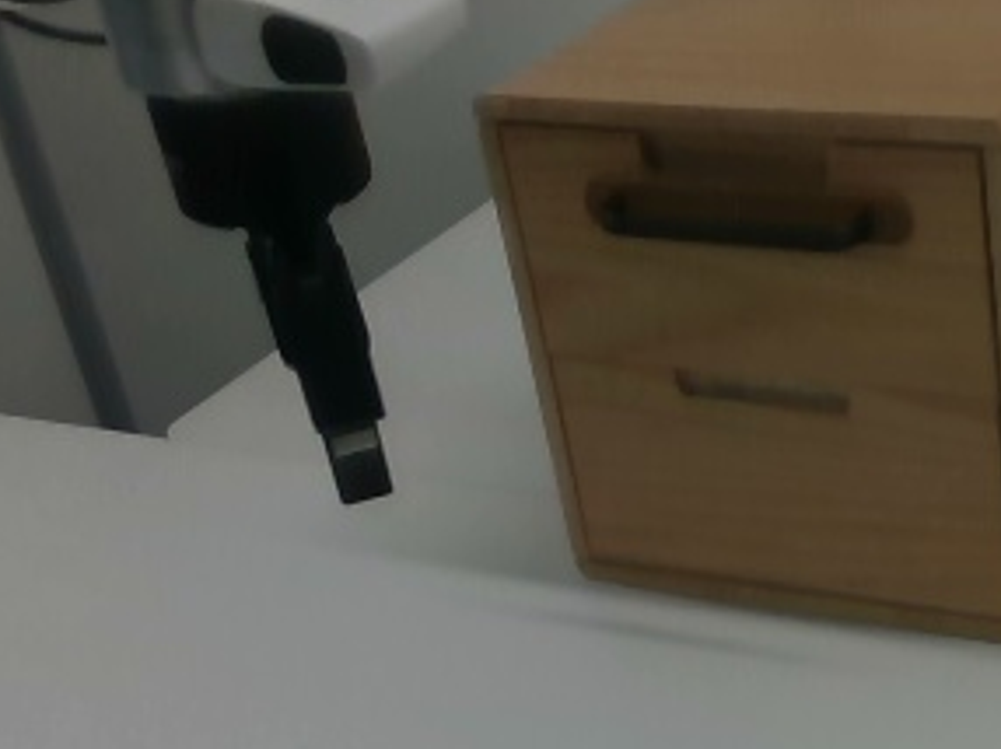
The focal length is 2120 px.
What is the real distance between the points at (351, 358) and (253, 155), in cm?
8.1
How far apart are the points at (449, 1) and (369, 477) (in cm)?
18.8
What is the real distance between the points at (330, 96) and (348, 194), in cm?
3.7
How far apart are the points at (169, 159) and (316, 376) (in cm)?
9.8
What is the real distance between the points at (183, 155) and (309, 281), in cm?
6.7
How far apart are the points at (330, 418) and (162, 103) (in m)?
0.133
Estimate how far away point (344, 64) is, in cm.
73.6
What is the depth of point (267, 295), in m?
0.821
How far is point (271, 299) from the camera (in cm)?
82.1
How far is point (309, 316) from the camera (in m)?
0.791
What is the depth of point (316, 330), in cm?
78.7
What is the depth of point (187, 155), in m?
0.783
